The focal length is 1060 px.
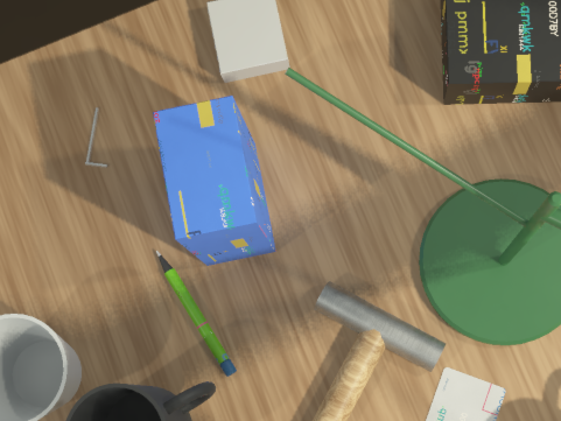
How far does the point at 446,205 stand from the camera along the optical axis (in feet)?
2.918

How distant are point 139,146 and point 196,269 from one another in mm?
122

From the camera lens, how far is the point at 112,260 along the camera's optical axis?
3.024 ft

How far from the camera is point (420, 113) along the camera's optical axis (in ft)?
3.019

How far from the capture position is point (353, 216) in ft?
2.983

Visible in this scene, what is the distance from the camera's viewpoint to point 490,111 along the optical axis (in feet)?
3.002

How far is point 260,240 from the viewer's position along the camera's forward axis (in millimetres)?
843

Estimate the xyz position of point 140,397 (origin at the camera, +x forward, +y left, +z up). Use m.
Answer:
(0.894, 0.117, -0.157)

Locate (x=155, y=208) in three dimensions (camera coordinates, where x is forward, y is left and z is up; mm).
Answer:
(927, 108, 2)

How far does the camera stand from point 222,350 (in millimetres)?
890

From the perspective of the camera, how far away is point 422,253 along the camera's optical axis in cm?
88.4

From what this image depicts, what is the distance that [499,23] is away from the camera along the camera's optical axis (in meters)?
0.865

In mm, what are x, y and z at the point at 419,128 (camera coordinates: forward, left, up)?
(918, -121, 71)

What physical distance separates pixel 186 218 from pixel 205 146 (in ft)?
0.181

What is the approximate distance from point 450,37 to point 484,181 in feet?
0.408
